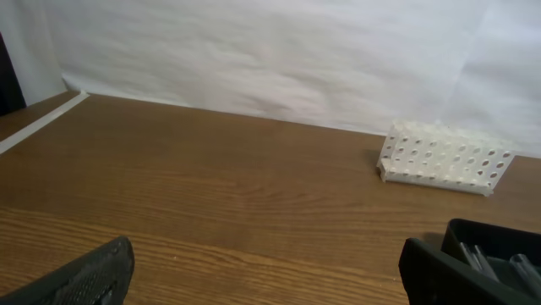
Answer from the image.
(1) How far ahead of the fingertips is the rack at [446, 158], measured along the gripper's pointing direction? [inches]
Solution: Approx. 13.0in.
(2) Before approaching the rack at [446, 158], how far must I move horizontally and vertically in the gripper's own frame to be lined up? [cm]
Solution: Right 26.9cm, then down 12.7cm.
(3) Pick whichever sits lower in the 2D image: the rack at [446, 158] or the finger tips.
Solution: The finger tips.
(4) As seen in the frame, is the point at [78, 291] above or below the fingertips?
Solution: Below.
